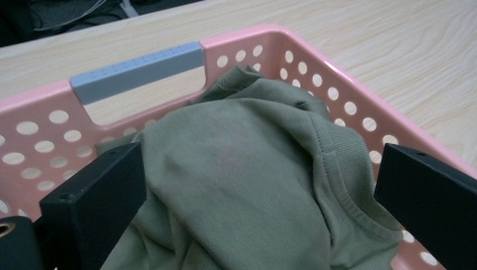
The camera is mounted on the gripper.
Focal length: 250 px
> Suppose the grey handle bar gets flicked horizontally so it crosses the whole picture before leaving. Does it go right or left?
right
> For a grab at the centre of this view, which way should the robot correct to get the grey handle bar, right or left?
left
